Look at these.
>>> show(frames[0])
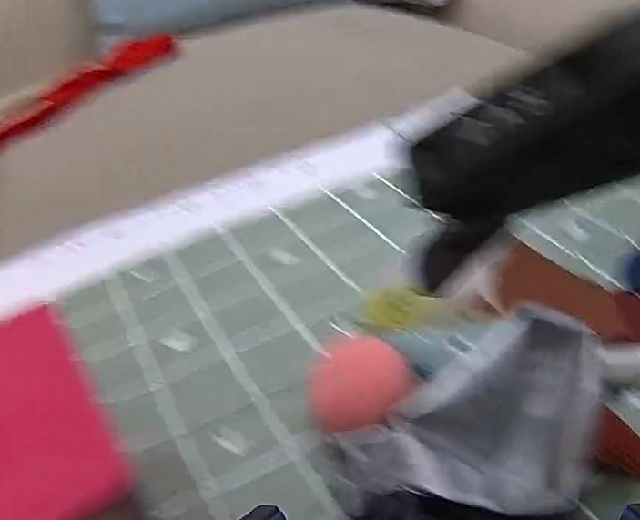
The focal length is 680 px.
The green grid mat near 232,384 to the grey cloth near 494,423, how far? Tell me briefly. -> Around 0.157 metres.
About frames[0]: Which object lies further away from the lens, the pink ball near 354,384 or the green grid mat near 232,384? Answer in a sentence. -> The green grid mat is farther.
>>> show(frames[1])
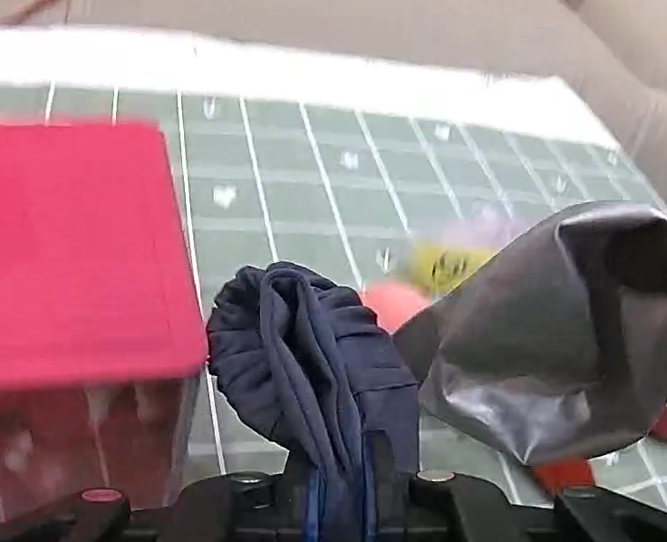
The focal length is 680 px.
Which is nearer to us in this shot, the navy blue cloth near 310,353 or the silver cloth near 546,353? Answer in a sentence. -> The navy blue cloth is nearer.
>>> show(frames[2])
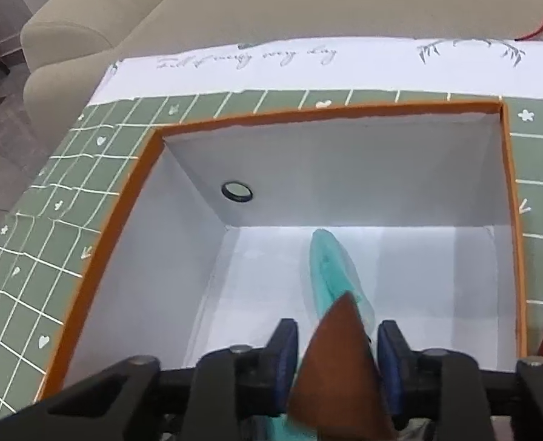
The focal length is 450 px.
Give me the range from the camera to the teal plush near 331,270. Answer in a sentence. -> I'd say 0.278 metres.
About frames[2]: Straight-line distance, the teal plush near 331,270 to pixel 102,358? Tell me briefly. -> Straight line: 0.146 metres.
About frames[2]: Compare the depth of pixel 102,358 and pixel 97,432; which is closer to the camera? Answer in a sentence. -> Pixel 97,432 is nearer.
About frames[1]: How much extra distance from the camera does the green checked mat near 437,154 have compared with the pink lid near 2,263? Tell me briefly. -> 0.327 metres more distance.
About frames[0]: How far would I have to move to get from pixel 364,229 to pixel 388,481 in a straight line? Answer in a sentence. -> They're about 0.254 metres apart.
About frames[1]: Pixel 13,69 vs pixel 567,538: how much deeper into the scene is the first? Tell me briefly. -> By about 0.362 metres.
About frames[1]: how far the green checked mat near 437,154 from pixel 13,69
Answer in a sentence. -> They're about 0.326 metres apart.
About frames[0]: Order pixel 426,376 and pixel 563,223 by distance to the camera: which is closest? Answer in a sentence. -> That would be pixel 426,376.
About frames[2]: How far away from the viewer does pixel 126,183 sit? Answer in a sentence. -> The camera is 0.257 metres from pixel 126,183.
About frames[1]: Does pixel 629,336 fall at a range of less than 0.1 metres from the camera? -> no
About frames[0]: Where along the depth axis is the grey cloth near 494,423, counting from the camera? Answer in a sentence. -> I'd say 0.276 metres.
